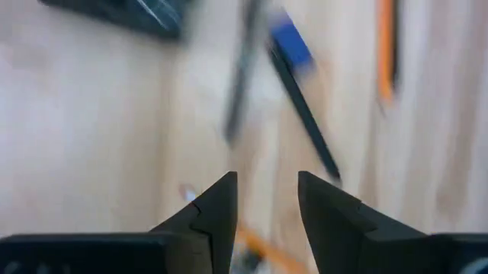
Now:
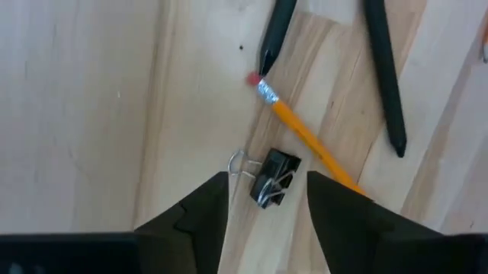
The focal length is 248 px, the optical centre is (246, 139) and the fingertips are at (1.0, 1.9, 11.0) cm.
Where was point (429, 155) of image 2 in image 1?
[363, 185]
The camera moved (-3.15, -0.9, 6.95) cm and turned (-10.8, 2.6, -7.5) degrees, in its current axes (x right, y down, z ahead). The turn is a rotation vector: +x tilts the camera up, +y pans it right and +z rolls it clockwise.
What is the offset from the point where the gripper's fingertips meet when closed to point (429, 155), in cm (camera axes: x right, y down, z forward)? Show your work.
In image 1: (363, 185)
Lens distortion: small
Without the rotation = (363, 185) rotated by (10.8, -2.6, 7.5) degrees = (343, 151)
Shift in x = 343 − 429 = -86 px
Pixels from centre = 343 − 246 = 97 px
Depth = (focal length × move right − pixels from centre × move ahead) / shift = (248 × (-3.15) − 97 × 6.95) / (-86) = (-781.2 − 674.15) / (-86) = -1455.35 / (-86) = 16.9 cm
Right of the camera ≈ 12.7 cm
Down from the camera ≈ 1.1 cm
From the fingertips = (right, down, depth) − fingertips = (12.7, 1.1, 16.9) − (1.0, 1.9, 11.0) = (11.7, -0.8, 5.9) cm
Between the fingers? no
